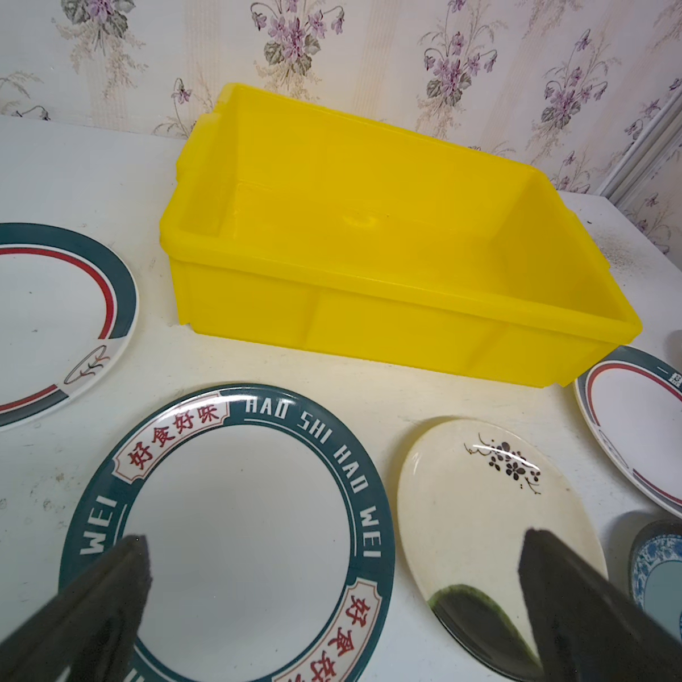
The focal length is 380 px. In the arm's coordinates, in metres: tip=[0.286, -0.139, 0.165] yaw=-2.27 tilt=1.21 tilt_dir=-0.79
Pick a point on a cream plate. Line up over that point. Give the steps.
Cream plate: at (483, 489)
Going straight down, the gripper lands at: (270, 637)
Error right in the image ≈ 0.152 m
Error up in the image ≈ 0.088 m
Image right, in the arm's axes = (cos(yaw), sin(yaw)) = (cos(-2.27), sin(-2.27)) = (-0.644, -0.765)
Image up, in the arm's axes = (-sin(yaw), cos(yaw)) = (0.765, -0.644)
Move = error right × image right + error up × image up = 0.152 × (-0.644, -0.765) + 0.088 × (0.765, -0.644) = (-0.031, -0.173) m
Target = tip + move = (0.286, -0.139) + (-0.031, -0.173) = (0.255, -0.312) m
Distance to move = √((-0.031)² + (-0.173)²) = 0.176 m
Lined up before the move (within 0.02 m)? 0.176 ≥ 0.02, so no
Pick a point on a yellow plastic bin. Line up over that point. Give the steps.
Yellow plastic bin: at (354, 237)
Going straight down, the gripper lands at: (270, 637)
Error right in the image ≈ 0.057 m
Error up in the image ≈ 0.345 m
Image right, in the arm's axes = (cos(yaw), sin(yaw)) = (cos(-2.27), sin(-2.27)) = (-0.644, -0.765)
Image up, in the arm's axes = (-sin(yaw), cos(yaw)) = (0.765, -0.644)
Move = error right × image right + error up × image up = 0.057 × (-0.644, -0.765) + 0.345 × (0.765, -0.644) = (0.227, -0.266) m
Target = tip + move = (0.286, -0.139) + (0.227, -0.266) = (0.513, -0.405) m
Distance to move = √(0.227² + (-0.266)²) = 0.350 m
Lined up before the move (within 0.02 m)? 0.350 ≥ 0.02, so no
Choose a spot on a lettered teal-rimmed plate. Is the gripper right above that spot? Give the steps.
Lettered teal-rimmed plate: at (661, 429)
Going straight down, the gripper lands at: (270, 637)
Error right in the image ≈ 0.372 m
Error up in the image ≈ 0.162 m
Image right, in the arm's axes = (cos(yaw), sin(yaw)) = (cos(-2.27), sin(-2.27)) = (-0.644, -0.765)
Image up, in the arm's axes = (-sin(yaw), cos(yaw)) = (0.765, -0.644)
Move = error right × image right + error up × image up = 0.372 × (-0.644, -0.765) + 0.162 × (0.765, -0.644) = (-0.116, -0.389) m
Target = tip + move = (0.286, -0.139) + (-0.116, -0.389) = (0.170, -0.528) m
Distance to move = √((-0.116)² + (-0.389)²) = 0.406 m
Lined up (within 0.02 m)? 0.406 ≥ 0.02, so no
